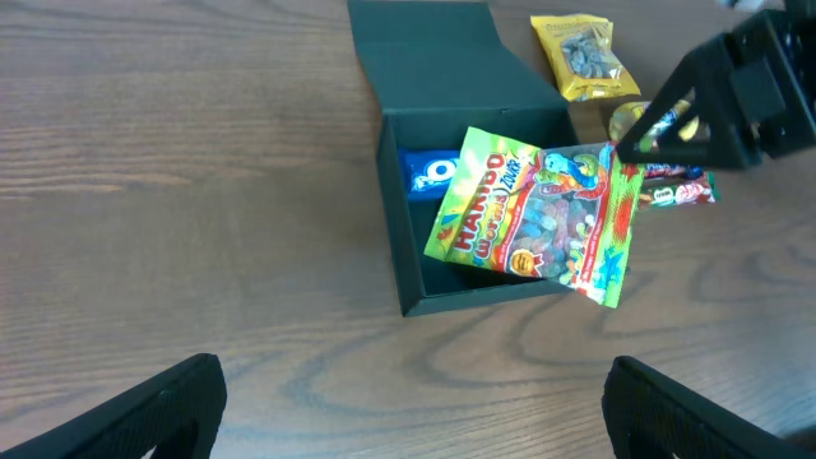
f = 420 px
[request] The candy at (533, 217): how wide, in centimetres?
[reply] I'd say 11.8 cm.
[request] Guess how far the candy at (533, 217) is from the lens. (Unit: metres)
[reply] Close to 0.369 m.
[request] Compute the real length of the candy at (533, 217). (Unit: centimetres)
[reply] 16.9 cm, roughly.
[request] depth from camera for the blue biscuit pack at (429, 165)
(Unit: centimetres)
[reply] Maybe 42.4 cm.
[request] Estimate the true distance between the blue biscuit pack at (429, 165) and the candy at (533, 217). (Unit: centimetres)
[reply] It comes to 11.9 cm.
